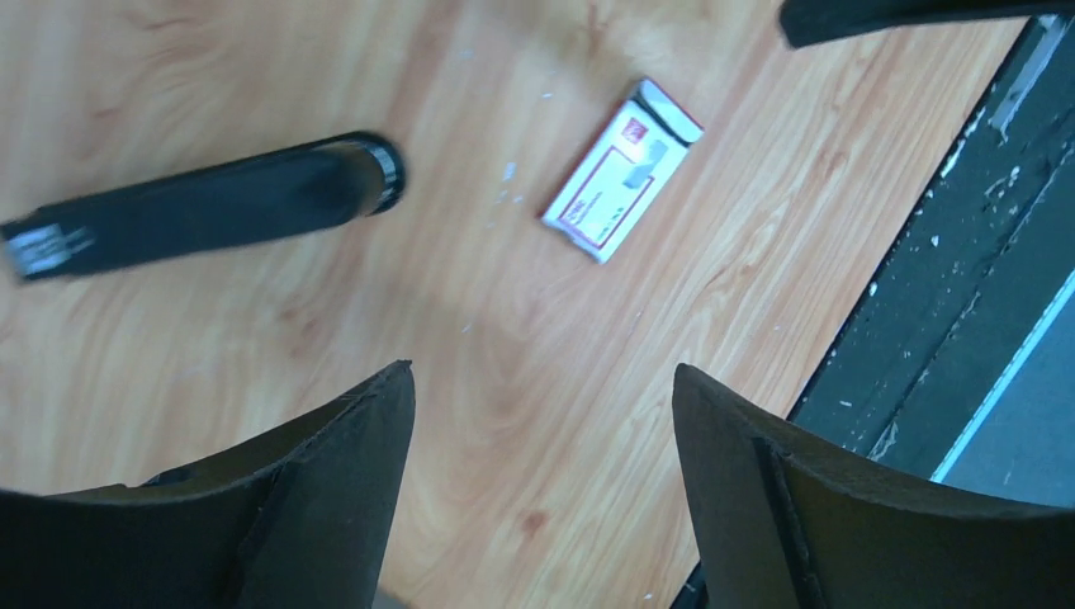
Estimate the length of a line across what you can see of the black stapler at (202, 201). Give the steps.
Physical span ≈ 2.7 cm
Opposite edges: (195, 170), (214, 249)
Span in the image = √((214 − 195)² + (249 − 170)²) = 81 px
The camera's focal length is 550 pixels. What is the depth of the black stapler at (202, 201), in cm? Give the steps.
Distance = focal length × physical span / span in the image = 550 × 2.7 / 81 = 18.3 cm
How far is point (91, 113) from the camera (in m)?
0.22
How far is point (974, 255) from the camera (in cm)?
31.4
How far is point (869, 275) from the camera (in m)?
0.31
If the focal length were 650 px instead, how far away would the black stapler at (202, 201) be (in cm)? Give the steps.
Distance = focal length × physical span / span in the image = 650 × 2.7 / 81 = 21.7 cm
